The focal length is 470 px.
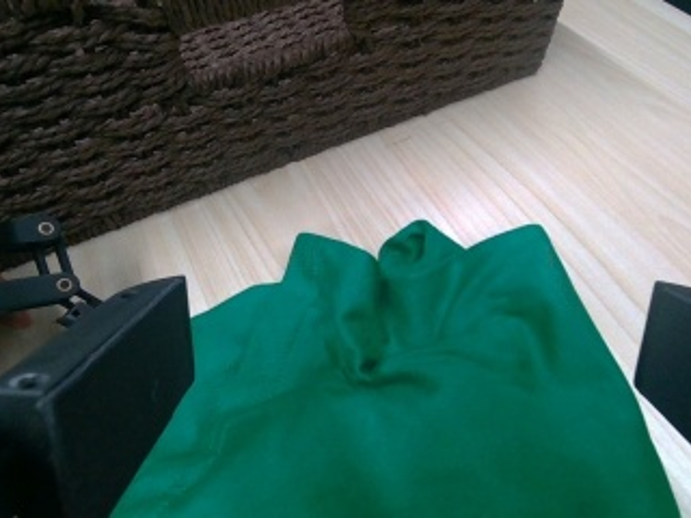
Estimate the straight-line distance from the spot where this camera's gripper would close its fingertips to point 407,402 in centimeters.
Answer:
5.6

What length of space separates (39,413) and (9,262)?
227 mm

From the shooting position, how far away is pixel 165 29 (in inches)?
7.43

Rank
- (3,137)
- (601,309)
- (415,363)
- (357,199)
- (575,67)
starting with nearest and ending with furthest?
(415,363) → (3,137) → (601,309) → (357,199) → (575,67)

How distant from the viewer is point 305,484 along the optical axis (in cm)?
14.4

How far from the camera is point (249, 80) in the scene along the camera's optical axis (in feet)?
0.731

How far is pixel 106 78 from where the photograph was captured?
194 mm

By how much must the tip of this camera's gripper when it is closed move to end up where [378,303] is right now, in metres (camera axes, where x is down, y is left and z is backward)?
(0.012, 0.000, -0.087)

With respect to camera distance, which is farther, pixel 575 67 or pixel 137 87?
pixel 575 67

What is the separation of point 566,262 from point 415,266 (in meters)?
0.081

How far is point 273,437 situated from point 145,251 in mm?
137

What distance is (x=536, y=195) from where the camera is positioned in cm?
25.8

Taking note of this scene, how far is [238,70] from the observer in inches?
8.51

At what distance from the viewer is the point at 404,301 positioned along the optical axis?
198 millimetres

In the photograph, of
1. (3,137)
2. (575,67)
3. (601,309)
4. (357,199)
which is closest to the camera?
(3,137)

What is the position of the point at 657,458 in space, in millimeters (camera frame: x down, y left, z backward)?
(63, -99, -143)

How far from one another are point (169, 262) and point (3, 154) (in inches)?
3.21

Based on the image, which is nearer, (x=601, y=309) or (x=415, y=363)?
(x=415, y=363)

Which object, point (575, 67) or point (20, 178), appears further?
point (575, 67)

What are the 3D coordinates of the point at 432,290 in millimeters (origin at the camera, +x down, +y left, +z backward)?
(13, -37, -196)

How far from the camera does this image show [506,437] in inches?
5.65

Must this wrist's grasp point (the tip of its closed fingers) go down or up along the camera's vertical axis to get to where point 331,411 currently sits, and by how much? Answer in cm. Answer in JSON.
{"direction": "down", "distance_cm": 4.4}

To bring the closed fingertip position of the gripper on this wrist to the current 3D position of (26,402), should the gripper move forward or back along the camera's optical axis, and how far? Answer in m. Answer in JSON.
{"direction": "back", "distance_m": 0.058}

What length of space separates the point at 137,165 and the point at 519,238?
7.09 inches

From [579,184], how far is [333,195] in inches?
5.52

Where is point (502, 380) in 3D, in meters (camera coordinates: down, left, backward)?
(0.042, -0.053, -0.157)

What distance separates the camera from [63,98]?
19.4cm
